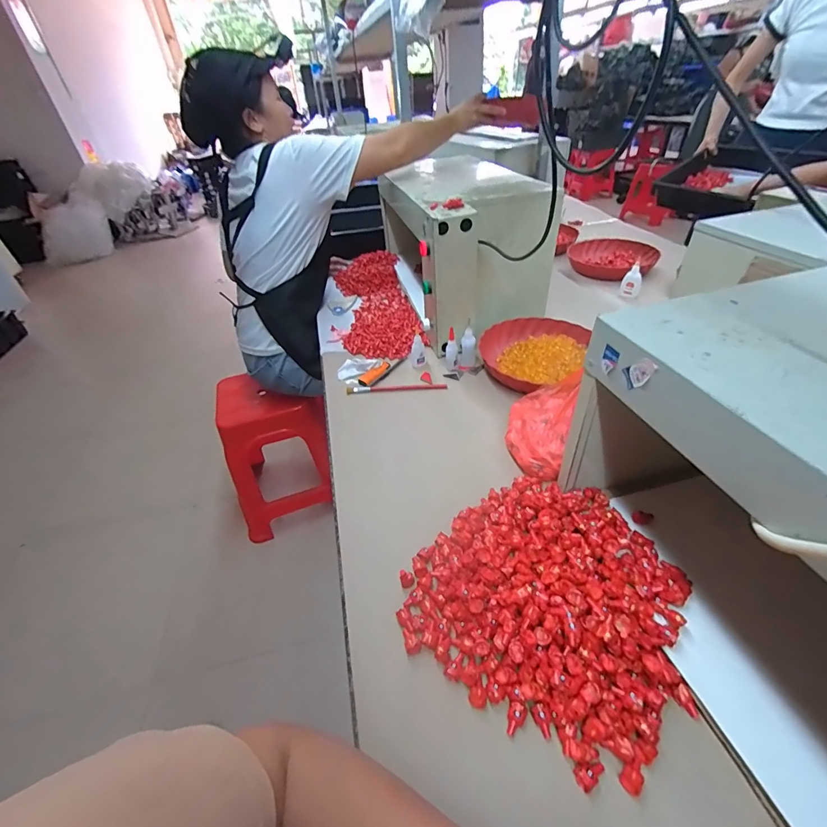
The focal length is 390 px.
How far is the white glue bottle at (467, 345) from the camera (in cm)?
80.0
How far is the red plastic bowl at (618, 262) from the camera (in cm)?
120.2
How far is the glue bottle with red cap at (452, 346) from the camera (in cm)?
79.6
